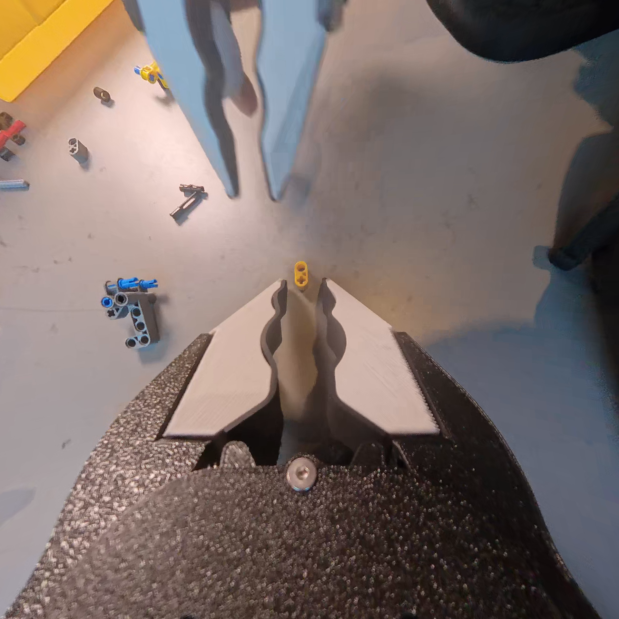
Seen from the camera, the yellow bin at (32, 43) lies at a depth of 19.9 cm.
In camera coordinates, the grey-and-blue beam assembly at (134, 312) has a depth of 14.8 cm.
The grey connector at (79, 151) lies at roughly 18.6 cm from the camera.
Of the spot at (321, 446) and the spot at (534, 180), the one farther from the camera is the spot at (534, 180).
The distance from the camera to the black pin at (192, 199) comes out to 17.3 cm.
